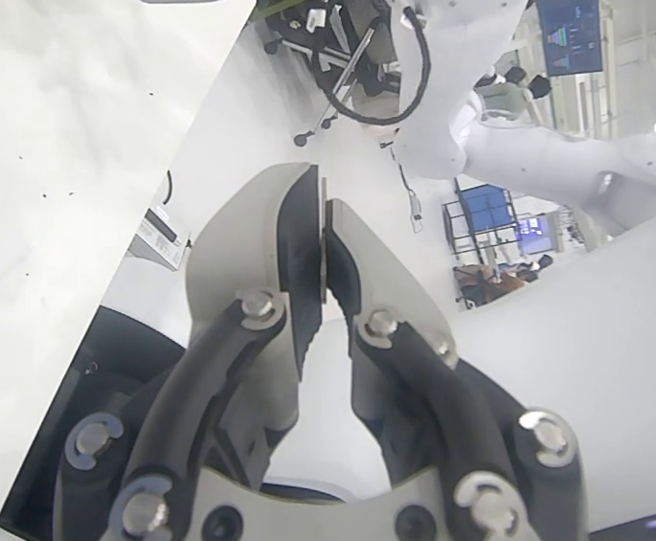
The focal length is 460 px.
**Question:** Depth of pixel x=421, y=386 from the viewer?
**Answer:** About 3.2 in.

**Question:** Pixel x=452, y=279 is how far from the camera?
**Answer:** Estimated at 200.4 in.

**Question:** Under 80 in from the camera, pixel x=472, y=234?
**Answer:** No

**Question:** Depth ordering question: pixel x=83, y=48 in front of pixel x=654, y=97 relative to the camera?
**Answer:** Yes

